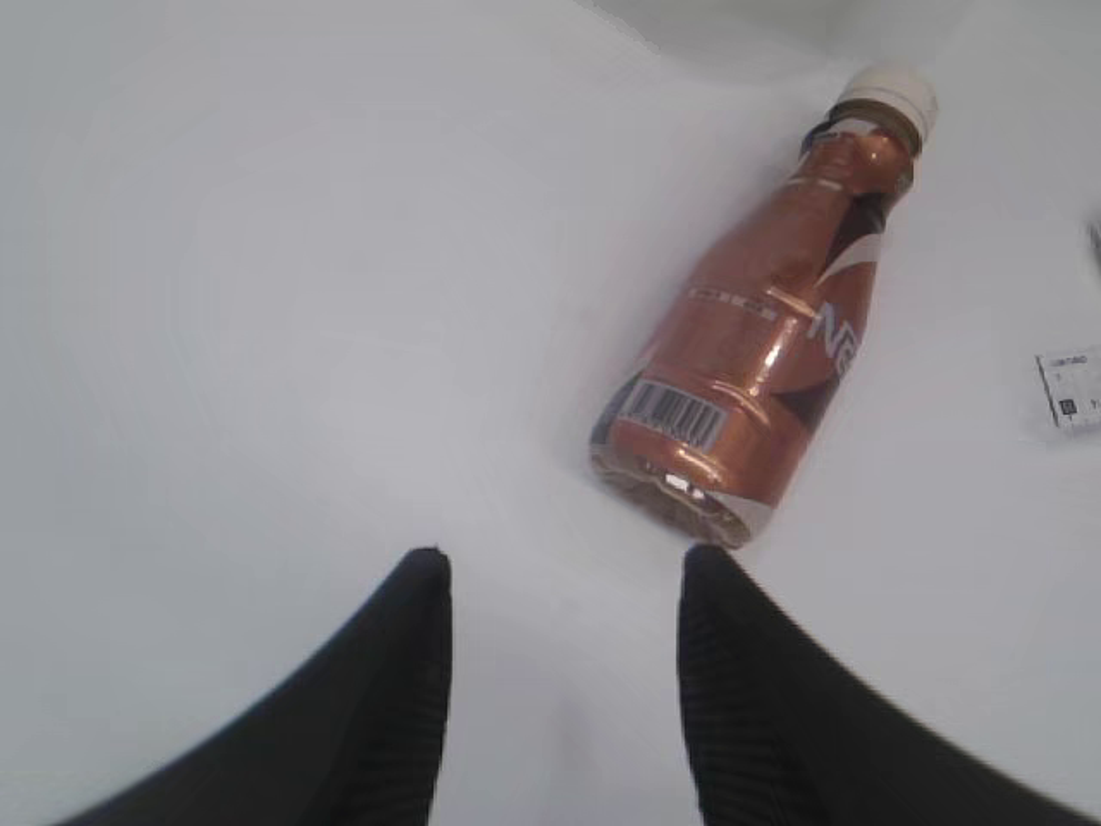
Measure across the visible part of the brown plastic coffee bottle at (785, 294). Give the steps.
Actual size: about 5.1 cm
Edges: (713, 248), (859, 342)
Apparent size = sqrt((859 - 713)^2 + (342 - 248)^2) = 174 px
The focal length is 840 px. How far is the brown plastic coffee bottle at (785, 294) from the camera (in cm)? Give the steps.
Depth = focal length * actual size / apparent size = 840 * 5.1 / 174 = 24.6 cm
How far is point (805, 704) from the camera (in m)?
0.079
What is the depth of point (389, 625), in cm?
9.4
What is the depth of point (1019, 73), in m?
0.328
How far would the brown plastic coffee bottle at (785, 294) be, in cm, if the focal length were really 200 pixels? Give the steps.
Depth = focal length * actual size / apparent size = 200 * 5.1 / 174 = 5.9 cm
